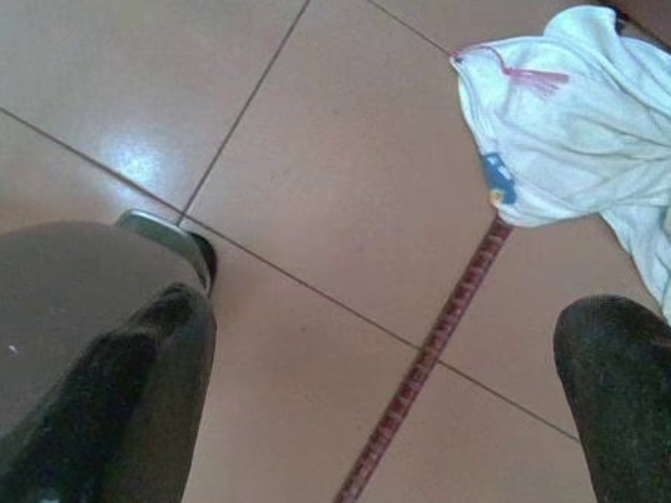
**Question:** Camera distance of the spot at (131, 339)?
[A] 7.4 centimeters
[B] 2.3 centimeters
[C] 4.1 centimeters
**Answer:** [A] 7.4 centimeters

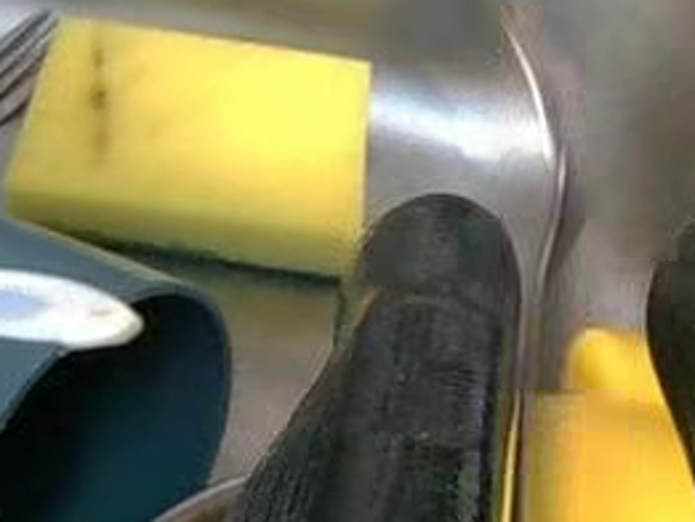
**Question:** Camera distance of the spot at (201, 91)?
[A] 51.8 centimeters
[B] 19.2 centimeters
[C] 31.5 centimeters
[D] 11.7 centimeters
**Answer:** [C] 31.5 centimeters

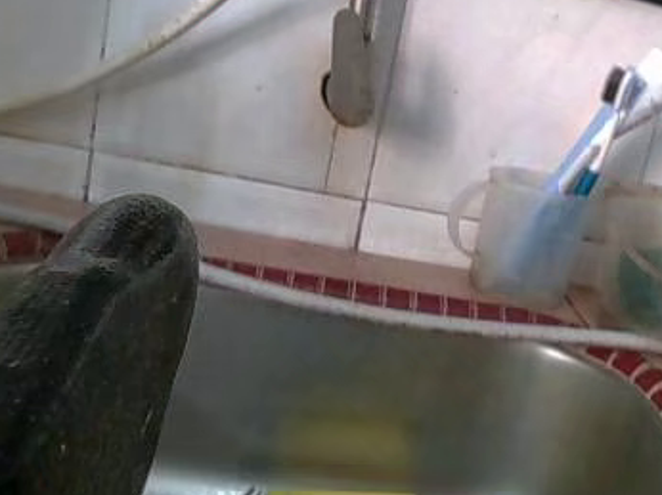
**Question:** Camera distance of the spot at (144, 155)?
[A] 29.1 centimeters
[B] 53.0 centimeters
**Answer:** [B] 53.0 centimeters

